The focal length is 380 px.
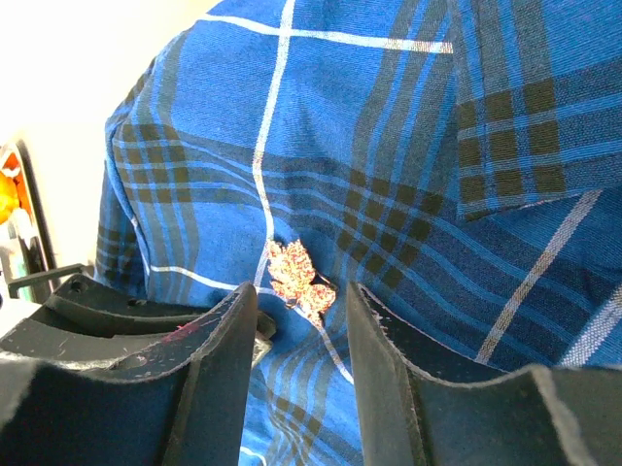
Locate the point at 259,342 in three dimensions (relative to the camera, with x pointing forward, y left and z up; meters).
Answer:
(0.174, 0.023, -0.048)

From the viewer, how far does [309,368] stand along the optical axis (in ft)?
0.550

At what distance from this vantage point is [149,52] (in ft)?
0.789

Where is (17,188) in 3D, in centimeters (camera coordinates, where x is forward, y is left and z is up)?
(58.8, 45.9, 7.4)

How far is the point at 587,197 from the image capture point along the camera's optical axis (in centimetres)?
9.3

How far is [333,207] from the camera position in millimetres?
148

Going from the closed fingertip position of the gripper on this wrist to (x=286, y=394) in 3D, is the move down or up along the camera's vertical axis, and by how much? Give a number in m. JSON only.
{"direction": "down", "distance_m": 0.057}

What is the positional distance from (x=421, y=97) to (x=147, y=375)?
4.03 inches

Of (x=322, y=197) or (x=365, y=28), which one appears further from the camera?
(x=322, y=197)

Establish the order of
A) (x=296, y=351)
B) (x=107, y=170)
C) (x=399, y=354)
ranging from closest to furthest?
1. (x=399, y=354)
2. (x=296, y=351)
3. (x=107, y=170)

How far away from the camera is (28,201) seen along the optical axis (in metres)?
0.558

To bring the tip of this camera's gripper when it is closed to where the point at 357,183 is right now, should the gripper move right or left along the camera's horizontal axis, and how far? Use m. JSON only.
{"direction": "right", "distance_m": 0.020}

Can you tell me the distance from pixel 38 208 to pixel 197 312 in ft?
1.514

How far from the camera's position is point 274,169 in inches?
5.83

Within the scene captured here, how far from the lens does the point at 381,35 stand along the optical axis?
120mm

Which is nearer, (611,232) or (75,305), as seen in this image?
(611,232)

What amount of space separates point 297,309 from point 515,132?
0.388 feet

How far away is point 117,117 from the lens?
7.09 inches

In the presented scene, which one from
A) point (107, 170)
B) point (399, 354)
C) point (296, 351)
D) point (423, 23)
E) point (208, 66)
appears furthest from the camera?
point (107, 170)

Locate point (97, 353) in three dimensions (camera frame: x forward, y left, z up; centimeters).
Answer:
(17.6, 10.0, -5.5)

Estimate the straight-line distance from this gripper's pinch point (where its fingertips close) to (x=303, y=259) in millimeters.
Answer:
19

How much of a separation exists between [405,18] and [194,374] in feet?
0.372

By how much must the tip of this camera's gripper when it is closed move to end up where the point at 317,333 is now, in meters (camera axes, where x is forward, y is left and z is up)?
(0.023, -0.007, -0.024)

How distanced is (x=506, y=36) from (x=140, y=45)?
0.770ft

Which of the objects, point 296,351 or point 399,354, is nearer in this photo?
point 399,354

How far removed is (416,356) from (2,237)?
2.746 feet

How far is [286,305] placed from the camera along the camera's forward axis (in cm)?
18.2
